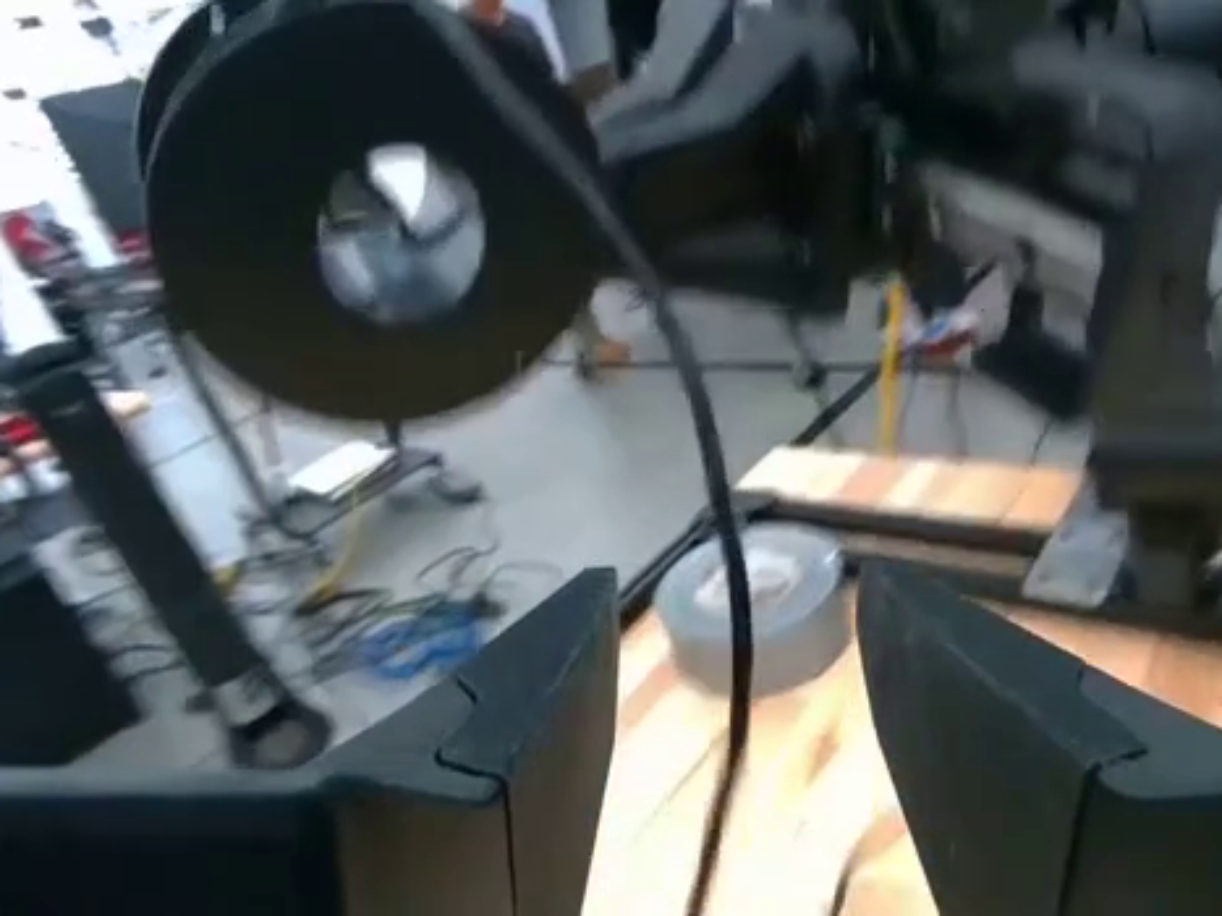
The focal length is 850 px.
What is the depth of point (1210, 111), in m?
0.116
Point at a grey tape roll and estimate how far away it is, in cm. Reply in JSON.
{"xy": [804, 624], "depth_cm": 55.5}
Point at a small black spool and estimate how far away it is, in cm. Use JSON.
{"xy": [333, 79], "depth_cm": 12.5}
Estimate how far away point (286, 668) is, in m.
2.175
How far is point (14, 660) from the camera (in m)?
2.019
